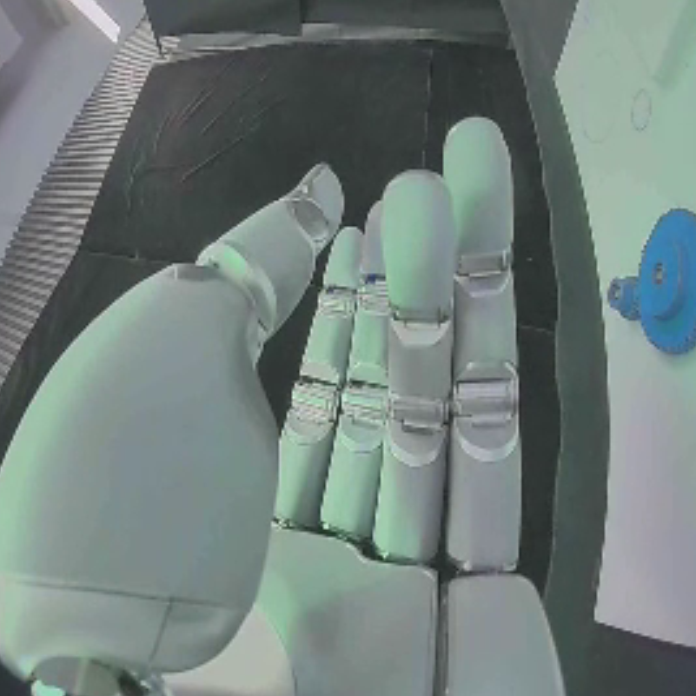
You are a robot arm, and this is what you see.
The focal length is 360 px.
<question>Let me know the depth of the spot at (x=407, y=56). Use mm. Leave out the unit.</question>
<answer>985</answer>
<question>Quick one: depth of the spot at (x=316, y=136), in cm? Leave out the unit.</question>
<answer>90.5</answer>
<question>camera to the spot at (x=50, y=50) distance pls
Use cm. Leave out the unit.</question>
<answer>121.0</answer>
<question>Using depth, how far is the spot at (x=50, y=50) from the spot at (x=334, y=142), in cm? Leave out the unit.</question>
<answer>184.1</answer>
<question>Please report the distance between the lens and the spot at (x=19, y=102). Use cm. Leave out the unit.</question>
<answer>106.5</answer>
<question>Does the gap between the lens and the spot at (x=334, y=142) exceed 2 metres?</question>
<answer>no</answer>
